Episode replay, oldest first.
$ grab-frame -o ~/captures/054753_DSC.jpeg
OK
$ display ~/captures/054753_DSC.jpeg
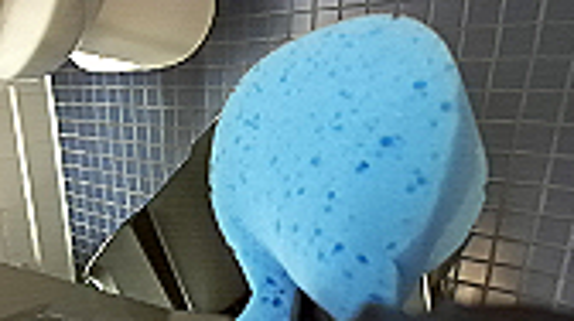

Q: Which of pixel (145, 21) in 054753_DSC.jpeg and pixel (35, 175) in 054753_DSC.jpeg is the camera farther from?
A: That's pixel (35, 175) in 054753_DSC.jpeg.
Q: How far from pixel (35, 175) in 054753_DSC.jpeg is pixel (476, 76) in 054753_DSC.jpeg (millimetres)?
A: My estimate is 1272 mm.
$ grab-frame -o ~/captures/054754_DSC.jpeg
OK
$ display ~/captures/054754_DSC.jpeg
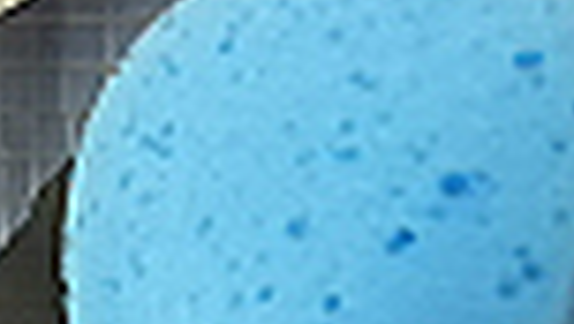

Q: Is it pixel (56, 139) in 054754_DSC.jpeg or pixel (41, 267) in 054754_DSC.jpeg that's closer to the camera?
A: Going with pixel (41, 267) in 054754_DSC.jpeg.
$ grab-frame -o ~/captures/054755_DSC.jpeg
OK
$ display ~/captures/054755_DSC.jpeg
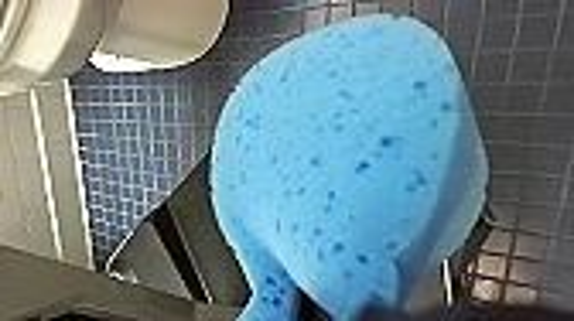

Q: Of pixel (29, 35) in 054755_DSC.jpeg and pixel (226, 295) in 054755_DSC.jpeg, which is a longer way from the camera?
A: Farther: pixel (226, 295) in 054755_DSC.jpeg
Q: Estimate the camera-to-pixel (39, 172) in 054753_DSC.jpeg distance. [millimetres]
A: Approximately 1006 mm.
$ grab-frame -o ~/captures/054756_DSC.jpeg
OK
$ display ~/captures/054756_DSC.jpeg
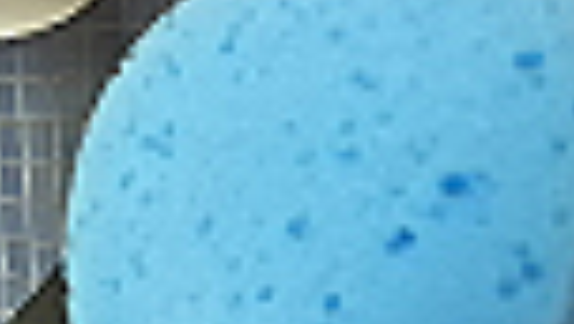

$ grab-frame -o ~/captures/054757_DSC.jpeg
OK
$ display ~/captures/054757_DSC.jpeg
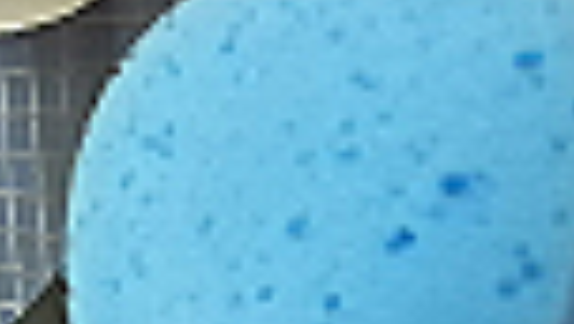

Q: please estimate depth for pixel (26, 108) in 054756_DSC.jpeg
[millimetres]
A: Roughly 810 mm from the viewpoint.
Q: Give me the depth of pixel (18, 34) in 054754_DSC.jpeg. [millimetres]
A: About 756 mm.
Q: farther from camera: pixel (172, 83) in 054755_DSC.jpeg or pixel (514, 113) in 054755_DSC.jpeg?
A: Pixel (172, 83) in 054755_DSC.jpeg is more distant.
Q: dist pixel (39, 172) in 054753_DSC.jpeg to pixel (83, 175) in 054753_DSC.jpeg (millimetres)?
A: Around 151 mm.
